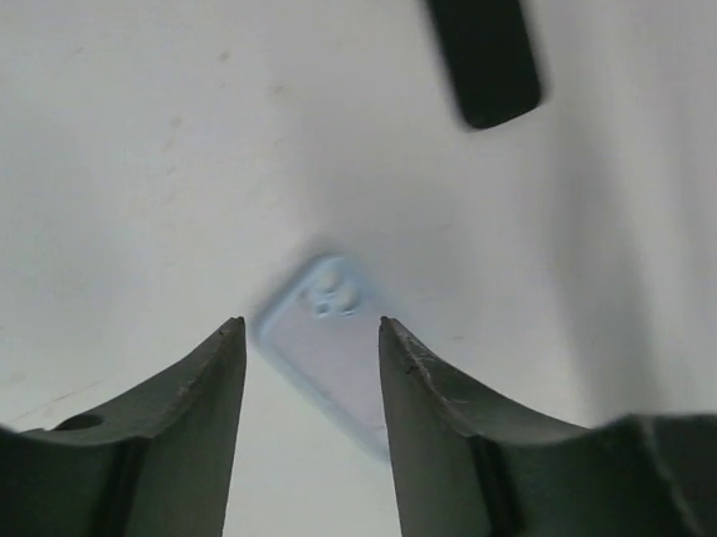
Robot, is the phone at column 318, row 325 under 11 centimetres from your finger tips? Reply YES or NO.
NO
